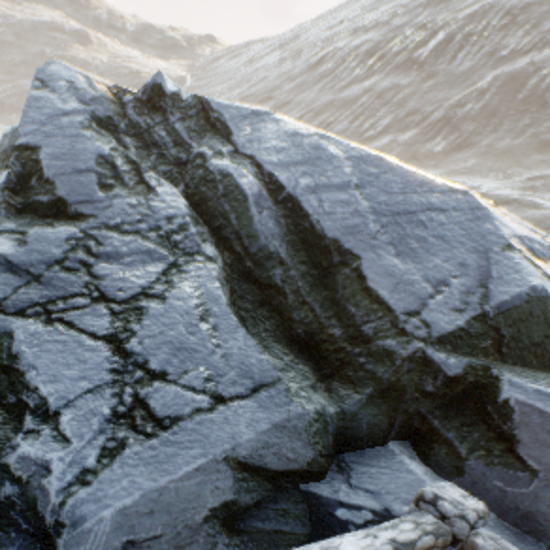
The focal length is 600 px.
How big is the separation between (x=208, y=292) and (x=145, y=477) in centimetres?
355

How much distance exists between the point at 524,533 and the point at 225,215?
739cm

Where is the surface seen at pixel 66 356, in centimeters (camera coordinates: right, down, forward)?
(-306, 120, 844)

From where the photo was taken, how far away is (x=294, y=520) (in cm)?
883

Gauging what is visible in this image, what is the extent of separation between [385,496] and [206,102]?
9159 mm

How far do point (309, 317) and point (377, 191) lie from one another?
3.06 meters

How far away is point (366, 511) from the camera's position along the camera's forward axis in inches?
344

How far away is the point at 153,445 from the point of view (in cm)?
758

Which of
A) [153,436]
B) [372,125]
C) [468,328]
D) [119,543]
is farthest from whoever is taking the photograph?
[372,125]

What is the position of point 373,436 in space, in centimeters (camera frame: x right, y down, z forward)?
(156, 263, 974)

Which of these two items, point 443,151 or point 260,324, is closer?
point 260,324

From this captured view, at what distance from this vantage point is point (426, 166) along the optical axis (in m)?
69.7

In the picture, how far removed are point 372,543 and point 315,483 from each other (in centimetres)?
267

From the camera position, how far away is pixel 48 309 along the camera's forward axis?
916cm

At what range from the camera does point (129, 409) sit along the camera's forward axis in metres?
8.01

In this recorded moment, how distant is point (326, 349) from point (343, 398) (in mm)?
1079

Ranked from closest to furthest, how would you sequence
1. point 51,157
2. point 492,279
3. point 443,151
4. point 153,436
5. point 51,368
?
point 153,436, point 51,368, point 492,279, point 51,157, point 443,151

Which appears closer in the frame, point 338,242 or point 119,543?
point 119,543

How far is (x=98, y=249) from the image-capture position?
34.1 ft

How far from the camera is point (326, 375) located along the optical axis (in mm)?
10178

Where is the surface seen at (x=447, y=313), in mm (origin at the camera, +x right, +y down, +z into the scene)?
(2738, 721, 10421)

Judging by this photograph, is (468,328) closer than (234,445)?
No

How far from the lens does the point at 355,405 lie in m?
9.57
